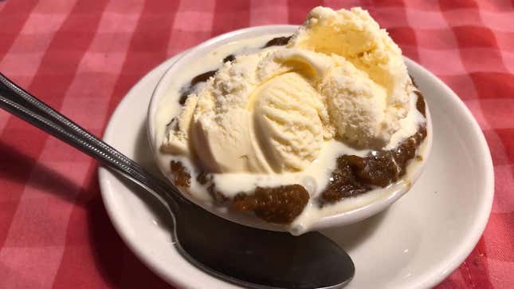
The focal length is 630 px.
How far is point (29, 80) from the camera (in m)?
0.366
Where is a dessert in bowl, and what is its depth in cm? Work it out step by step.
Location: (292, 122)
Edge pixels: (148, 129), (428, 115)
Size in pixels = sqrt((428 - 148)**2 + (129 - 115)**2) = 280 px
Physical size ~ 11.2 cm
Depth = focal length * physical size / size in pixels = 630 * 11.2 / 280 = 25.2 cm
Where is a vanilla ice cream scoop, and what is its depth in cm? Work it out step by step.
Location: (298, 98)
Edge pixels: (164, 151), (401, 57)
Size in pixels = sqrt((401 - 164)**2 + (151 - 57)**2) = 255 px
Physical size ~ 10.2 cm
Depth = focal length * physical size / size in pixels = 630 * 10.2 / 255 = 25.2 cm
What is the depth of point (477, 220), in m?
0.257
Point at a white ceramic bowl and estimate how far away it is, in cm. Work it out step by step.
Location: (250, 219)
Edge pixels: (166, 71), (389, 205)
Size in pixels = sqrt((389 - 166)**2 + (205 - 71)**2) = 260 px
Physical size ~ 10.5 cm
Depth = focal length * physical size / size in pixels = 630 * 10.5 / 260 = 25.4 cm
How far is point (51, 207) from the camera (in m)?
0.292
